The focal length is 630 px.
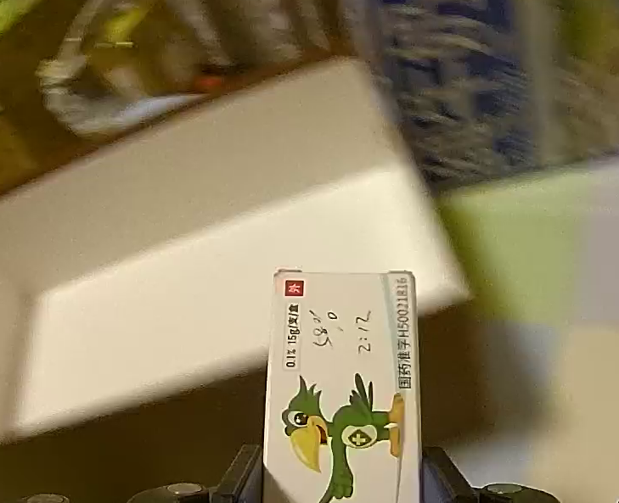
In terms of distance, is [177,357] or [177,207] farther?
[177,207]

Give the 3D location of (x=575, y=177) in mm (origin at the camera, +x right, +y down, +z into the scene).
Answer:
(192, -57, 433)

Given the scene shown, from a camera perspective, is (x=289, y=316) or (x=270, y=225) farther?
(x=270, y=225)

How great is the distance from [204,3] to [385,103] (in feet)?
4.856

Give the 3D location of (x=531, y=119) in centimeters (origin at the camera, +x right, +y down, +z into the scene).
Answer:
(15.0, -9.3, 41.0)

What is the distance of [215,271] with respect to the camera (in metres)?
0.480

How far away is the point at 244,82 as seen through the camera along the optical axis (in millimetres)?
435

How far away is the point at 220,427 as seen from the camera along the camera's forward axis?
10.87 inches

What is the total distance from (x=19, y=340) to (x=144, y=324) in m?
0.121

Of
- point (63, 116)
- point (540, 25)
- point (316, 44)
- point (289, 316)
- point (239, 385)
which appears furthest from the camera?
point (316, 44)

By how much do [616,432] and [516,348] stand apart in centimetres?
8.0

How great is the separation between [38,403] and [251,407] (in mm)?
255

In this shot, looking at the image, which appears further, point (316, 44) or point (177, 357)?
point (316, 44)

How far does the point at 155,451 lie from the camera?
0.283m

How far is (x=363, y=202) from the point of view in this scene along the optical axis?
479 mm

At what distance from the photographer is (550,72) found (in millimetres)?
384

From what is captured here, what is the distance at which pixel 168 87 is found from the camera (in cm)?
115.0

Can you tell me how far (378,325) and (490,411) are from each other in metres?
0.190

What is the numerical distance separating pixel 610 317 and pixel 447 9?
207mm

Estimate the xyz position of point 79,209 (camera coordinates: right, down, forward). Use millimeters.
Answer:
(-179, -35, 474)

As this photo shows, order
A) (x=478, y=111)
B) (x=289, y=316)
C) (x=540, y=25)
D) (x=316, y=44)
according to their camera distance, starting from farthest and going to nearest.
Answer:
(x=316, y=44), (x=478, y=111), (x=540, y=25), (x=289, y=316)

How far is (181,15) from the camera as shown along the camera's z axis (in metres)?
1.692

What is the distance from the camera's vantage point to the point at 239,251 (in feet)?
1.595
